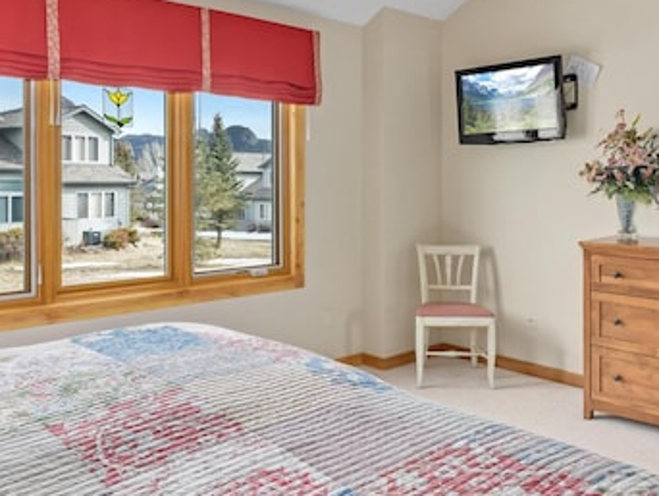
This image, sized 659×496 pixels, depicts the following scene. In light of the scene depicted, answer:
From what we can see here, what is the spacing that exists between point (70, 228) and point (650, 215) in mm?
3184

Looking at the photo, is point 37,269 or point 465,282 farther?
point 465,282

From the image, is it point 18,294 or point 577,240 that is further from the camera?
point 577,240

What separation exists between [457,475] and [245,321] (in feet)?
9.46

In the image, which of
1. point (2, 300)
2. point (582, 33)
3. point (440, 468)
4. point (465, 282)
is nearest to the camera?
point (440, 468)

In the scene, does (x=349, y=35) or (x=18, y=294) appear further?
(x=349, y=35)

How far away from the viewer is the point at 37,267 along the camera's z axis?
333 centimetres

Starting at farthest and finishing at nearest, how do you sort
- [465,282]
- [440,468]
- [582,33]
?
[465,282] > [582,33] > [440,468]

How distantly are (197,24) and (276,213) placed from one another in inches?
50.5

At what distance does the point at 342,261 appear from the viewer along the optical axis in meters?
4.48

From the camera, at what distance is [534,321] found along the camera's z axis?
426cm

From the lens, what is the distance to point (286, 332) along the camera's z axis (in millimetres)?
4220

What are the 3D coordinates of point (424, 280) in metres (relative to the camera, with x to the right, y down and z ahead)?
(0.66, 0.22, 4.42)

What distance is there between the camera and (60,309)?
3321 mm

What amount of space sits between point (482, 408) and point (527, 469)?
255 centimetres

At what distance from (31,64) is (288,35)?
1527mm

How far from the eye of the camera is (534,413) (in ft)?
11.8

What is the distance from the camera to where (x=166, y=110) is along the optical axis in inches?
148

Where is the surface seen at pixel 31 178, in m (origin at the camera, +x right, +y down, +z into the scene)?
(-1.46, -0.35, 3.30)

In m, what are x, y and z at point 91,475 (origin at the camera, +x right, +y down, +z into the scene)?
(-0.44, 0.42, 1.27)

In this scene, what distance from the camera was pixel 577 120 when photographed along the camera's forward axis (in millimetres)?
3922

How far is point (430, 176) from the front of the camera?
4.70m

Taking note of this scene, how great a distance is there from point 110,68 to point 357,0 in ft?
5.53
